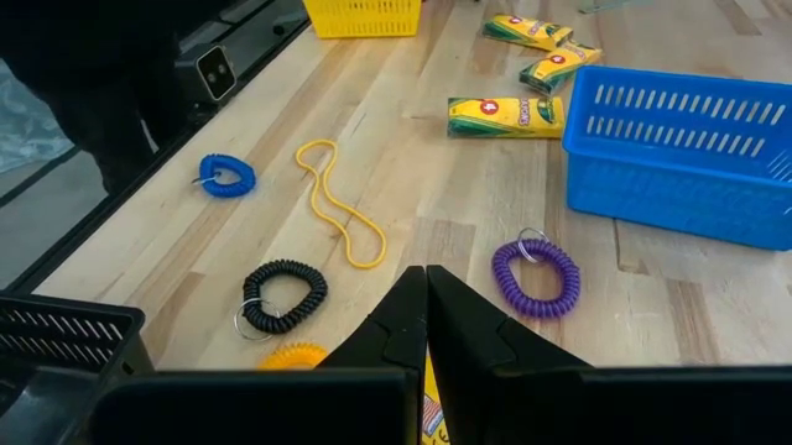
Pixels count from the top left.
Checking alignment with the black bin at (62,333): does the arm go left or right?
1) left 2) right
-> 1
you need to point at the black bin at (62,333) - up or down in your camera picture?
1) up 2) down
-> 2
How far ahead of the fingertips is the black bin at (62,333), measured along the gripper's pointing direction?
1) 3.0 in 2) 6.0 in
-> 1
